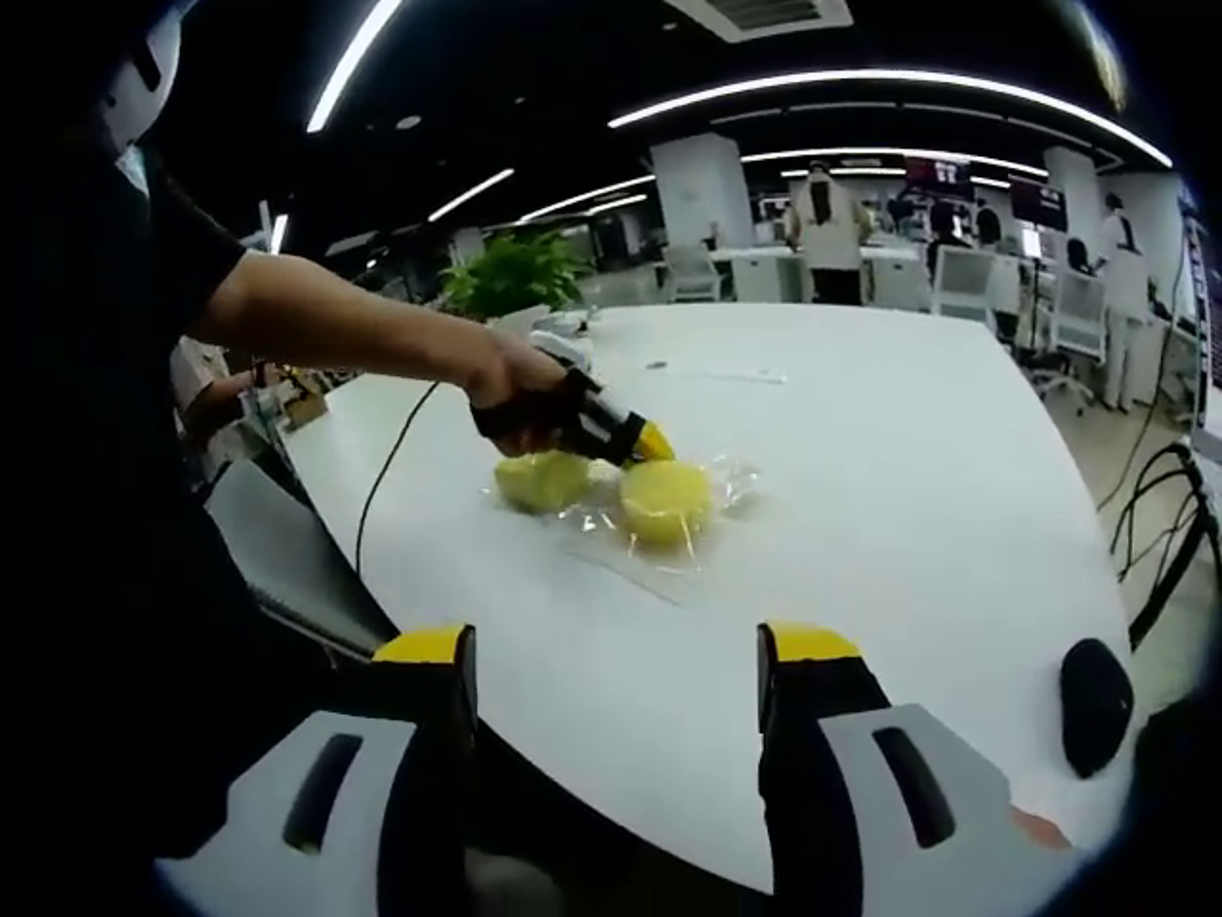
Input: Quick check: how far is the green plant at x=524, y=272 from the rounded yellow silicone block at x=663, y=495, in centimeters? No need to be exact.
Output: Around 78 centimeters.
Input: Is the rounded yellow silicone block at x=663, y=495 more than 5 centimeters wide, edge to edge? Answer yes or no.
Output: yes
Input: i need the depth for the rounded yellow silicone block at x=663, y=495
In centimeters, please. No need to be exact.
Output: It's roughly 33 centimeters from the lens.
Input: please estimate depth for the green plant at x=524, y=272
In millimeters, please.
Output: About 892 millimeters from the camera.
